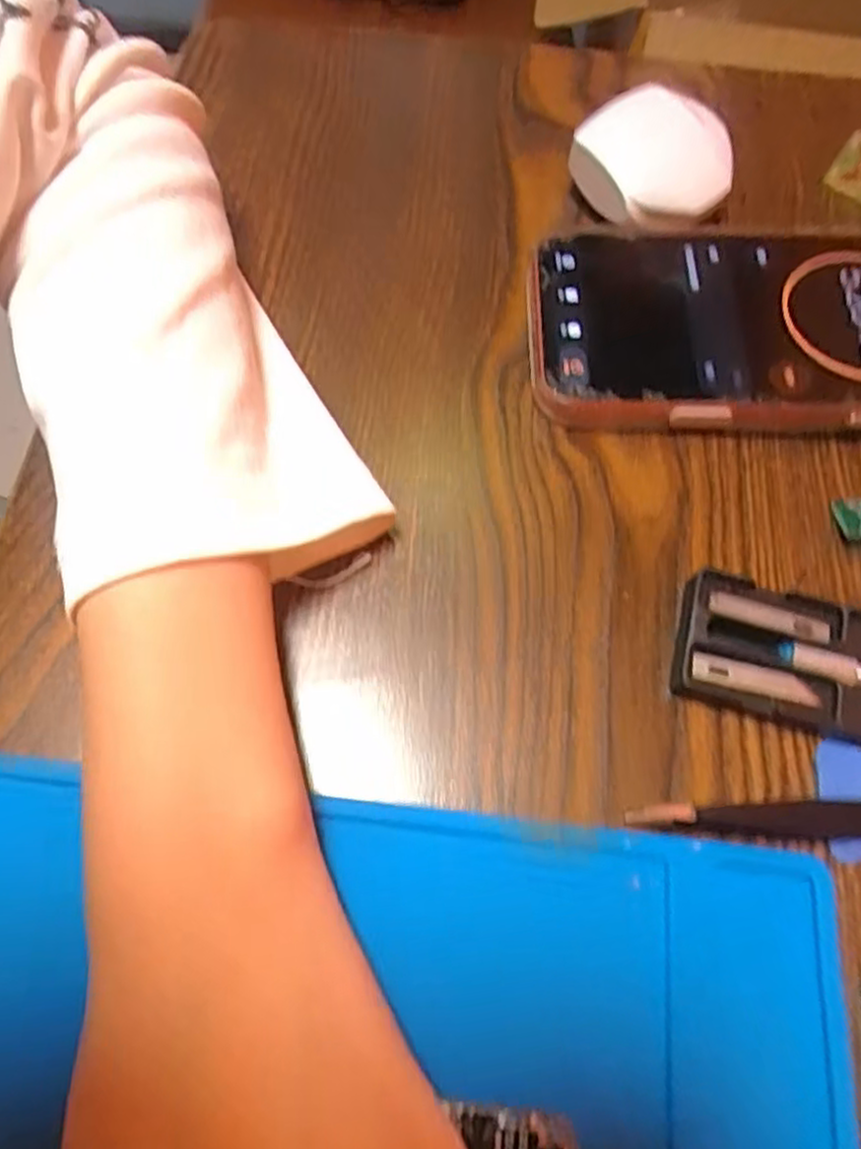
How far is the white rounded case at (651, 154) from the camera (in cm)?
28.0
